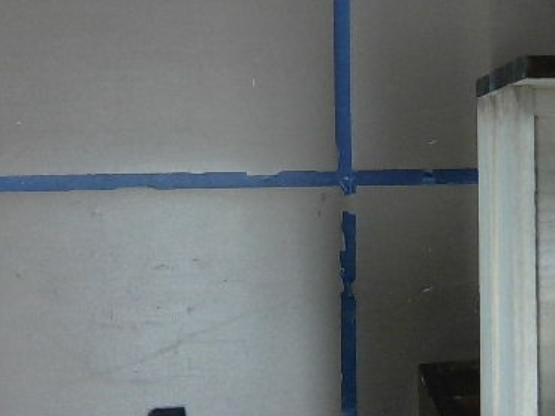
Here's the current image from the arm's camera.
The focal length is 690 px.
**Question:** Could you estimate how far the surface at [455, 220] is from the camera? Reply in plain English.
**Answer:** Estimated at 443 mm.

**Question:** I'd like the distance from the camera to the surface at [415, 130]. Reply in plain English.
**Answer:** About 436 mm from the camera.

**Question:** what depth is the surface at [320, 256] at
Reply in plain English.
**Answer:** About 451 mm.

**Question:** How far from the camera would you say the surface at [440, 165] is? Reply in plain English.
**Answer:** Estimated at 438 mm.

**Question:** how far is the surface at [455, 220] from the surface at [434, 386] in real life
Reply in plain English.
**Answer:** approx 105 mm

